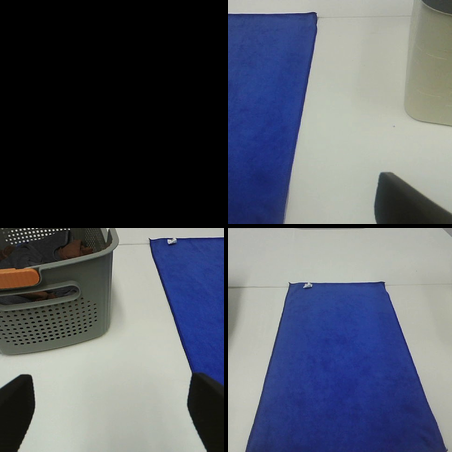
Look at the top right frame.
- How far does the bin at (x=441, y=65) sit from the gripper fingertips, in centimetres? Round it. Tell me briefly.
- 32 cm in a straight line.
